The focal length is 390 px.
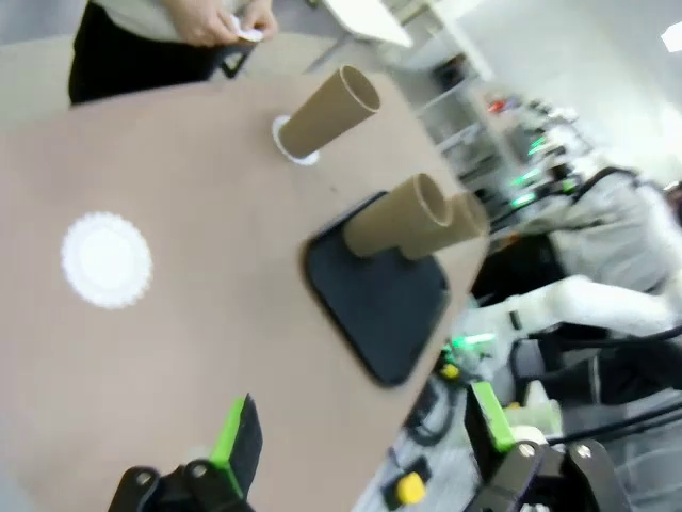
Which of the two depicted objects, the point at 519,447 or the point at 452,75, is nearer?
the point at 519,447

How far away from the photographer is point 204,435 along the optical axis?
1.169 ft

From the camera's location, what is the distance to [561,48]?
381.0cm

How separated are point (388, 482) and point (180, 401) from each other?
1.696 ft

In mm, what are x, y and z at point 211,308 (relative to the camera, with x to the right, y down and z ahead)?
(-143, 52, 418)

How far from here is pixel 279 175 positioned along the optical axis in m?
0.57

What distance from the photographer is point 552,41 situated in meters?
3.82

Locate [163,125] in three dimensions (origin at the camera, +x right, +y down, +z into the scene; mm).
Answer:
(-229, -178, 449)

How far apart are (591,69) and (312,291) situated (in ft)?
16.94

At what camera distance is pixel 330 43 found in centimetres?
296.1

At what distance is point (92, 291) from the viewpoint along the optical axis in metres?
0.32

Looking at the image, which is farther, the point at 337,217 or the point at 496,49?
the point at 496,49

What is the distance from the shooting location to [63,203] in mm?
325

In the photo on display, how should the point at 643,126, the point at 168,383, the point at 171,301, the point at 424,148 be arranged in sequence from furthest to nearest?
the point at 643,126, the point at 424,148, the point at 171,301, the point at 168,383

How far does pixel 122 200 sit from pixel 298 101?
41.6 centimetres

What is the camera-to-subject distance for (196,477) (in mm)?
84

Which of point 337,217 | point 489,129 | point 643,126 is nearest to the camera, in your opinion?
point 337,217

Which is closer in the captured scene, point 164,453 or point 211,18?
point 164,453

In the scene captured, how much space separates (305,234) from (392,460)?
490 millimetres

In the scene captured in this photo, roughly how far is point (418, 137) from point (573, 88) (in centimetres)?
447.5

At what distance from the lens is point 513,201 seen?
7.341ft

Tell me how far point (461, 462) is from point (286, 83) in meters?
0.96

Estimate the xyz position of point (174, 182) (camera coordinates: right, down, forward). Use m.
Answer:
(-0.200, -0.096, 0.435)
